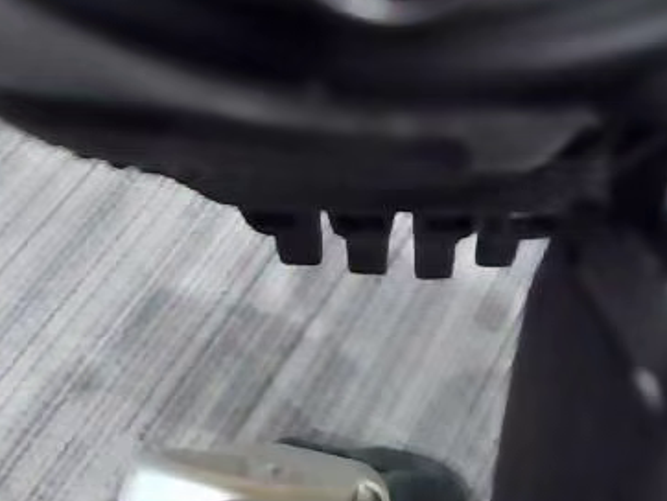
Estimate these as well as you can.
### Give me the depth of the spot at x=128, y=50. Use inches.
2.0 inches

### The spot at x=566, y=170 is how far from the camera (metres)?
0.059 metres

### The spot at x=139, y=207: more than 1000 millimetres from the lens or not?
no

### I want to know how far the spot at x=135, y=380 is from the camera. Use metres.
0.568 metres

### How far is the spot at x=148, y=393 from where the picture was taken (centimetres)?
56.6 centimetres

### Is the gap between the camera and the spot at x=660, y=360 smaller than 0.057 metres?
yes

